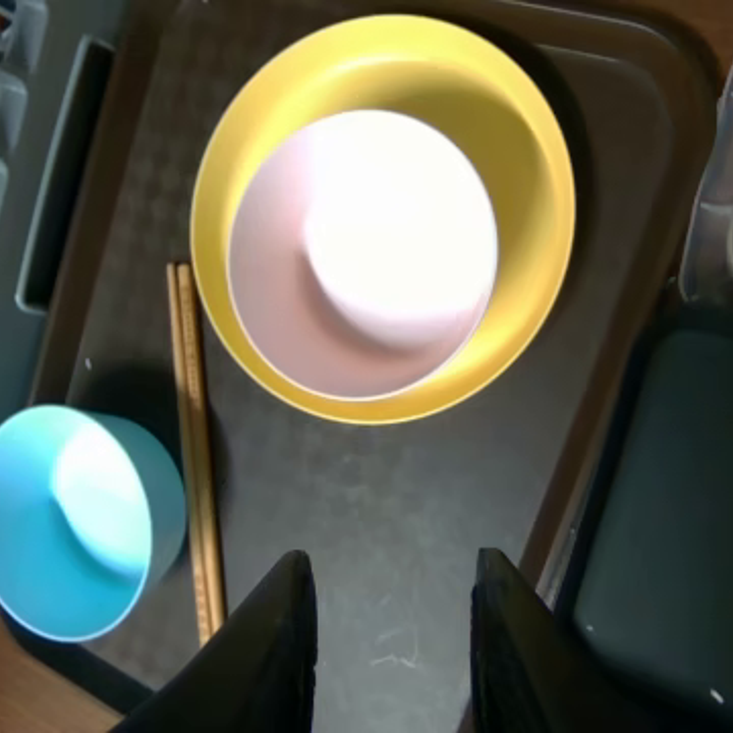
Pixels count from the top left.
Question: How far away along the pointing direction is the chopstick from the gripper fingertips, in centimetres?
Answer: about 25.7cm

Question: If the gripper moves 46cm in the direction it points, is it still short of the blue bowl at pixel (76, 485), or not? Answer yes or no.
Answer: no

Question: which way to nudge the arm for the blue bowl, left or right
Answer: left

Question: How far am I from the yellow plate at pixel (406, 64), measured at the fingertips, in centimetres?
Answer: about 27.7cm

Question: Tell me whether the chopstick is left or right of the end effector.
Answer: left

